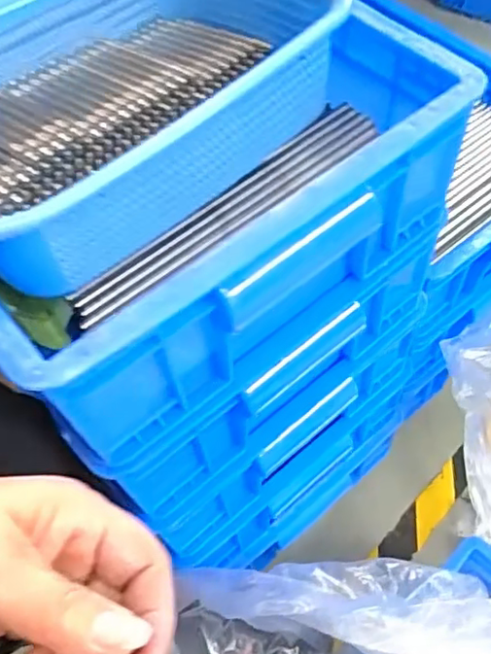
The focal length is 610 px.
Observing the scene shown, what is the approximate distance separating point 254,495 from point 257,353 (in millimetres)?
200

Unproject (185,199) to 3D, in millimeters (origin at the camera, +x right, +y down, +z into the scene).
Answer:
(-33, -72, 367)

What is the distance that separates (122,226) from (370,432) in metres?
0.42

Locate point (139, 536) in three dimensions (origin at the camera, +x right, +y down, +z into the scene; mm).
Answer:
(-40, 82, 231)

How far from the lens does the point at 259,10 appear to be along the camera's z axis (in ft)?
1.48

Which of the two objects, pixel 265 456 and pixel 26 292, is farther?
pixel 265 456

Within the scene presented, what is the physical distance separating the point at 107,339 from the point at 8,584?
107 millimetres

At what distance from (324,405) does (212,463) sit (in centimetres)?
11.4

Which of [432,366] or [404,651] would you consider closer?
[404,651]

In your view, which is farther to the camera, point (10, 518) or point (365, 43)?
point (365, 43)

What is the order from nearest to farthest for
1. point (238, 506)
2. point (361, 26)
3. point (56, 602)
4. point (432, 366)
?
1. point (56, 602)
2. point (361, 26)
3. point (238, 506)
4. point (432, 366)

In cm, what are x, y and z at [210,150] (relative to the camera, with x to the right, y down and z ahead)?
(-1.8, -9.6, 35.1)

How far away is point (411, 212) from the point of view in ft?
1.35

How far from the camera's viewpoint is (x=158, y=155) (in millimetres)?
317

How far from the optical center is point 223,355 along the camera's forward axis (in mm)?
358

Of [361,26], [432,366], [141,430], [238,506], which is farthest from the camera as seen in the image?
[432,366]

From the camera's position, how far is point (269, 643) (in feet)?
1.92

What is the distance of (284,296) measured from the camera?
0.38 m

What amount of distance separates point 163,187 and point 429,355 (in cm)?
45.0

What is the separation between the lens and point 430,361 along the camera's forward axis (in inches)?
27.75

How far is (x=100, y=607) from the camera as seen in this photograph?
0.700ft

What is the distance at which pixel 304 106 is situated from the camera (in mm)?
408

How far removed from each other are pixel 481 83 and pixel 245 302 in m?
0.18
